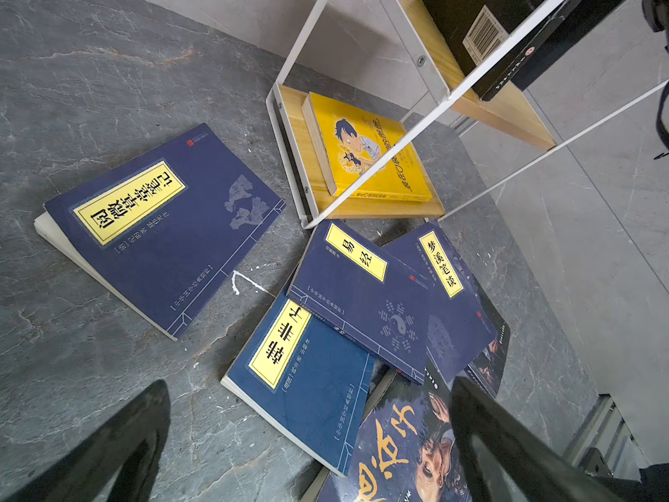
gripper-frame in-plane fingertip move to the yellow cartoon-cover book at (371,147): right 9.6 centimetres, up 1.1 centimetres
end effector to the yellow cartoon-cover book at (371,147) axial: 37.7 centimetres
